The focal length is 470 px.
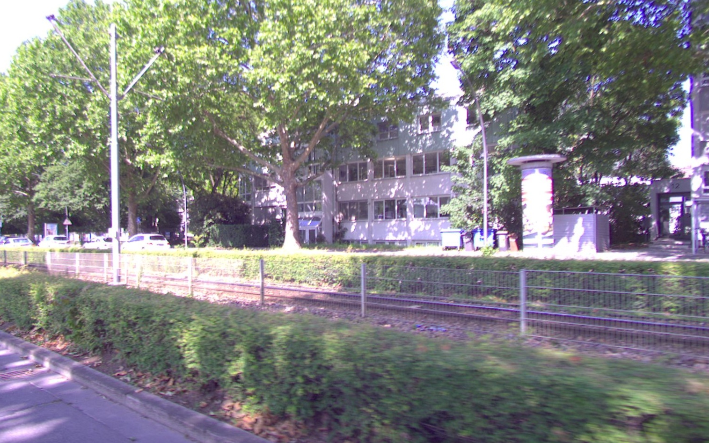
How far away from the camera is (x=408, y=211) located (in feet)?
123

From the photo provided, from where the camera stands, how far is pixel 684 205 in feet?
104

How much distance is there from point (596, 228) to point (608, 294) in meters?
15.7

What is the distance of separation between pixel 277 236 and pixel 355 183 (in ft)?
29.6

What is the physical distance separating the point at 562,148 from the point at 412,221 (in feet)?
48.8

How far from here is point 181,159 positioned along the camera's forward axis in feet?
107

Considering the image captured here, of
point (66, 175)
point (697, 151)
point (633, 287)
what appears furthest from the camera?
point (66, 175)

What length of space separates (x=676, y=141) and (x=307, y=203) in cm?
2844

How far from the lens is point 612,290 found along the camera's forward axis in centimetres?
848

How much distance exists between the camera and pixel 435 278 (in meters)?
10.4

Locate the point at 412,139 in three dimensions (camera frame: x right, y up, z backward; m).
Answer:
(4.45, 6.24, -37.27)

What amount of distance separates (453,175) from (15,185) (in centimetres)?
5698

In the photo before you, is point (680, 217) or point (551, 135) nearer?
point (551, 135)

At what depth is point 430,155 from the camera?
127 ft

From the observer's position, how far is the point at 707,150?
26573 millimetres

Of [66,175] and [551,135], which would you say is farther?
[66,175]

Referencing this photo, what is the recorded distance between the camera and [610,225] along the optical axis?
2534 centimetres

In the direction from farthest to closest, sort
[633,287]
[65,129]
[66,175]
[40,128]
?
[66,175], [65,129], [40,128], [633,287]

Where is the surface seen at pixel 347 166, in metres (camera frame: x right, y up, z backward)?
(-0.67, 4.75, -41.49)

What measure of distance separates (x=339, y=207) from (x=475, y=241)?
18140mm

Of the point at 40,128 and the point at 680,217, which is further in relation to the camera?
the point at 680,217

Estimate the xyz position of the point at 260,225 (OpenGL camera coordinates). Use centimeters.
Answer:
(-808, -29, -3944)

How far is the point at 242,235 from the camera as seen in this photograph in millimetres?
37771
